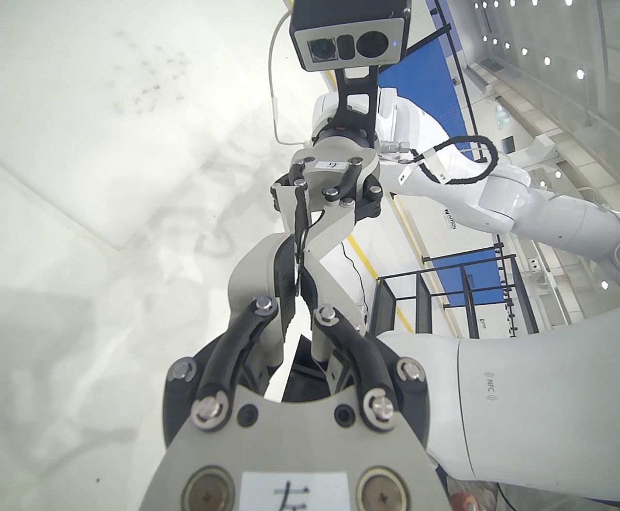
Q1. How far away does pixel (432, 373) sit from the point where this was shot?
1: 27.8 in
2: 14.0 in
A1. 2: 14.0 in

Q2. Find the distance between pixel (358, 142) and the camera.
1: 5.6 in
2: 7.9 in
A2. 2: 7.9 in

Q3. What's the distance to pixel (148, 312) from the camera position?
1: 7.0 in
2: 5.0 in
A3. 1: 7.0 in

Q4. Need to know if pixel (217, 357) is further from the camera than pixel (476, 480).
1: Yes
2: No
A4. 2: No

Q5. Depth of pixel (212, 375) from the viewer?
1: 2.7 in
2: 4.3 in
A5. 1: 2.7 in

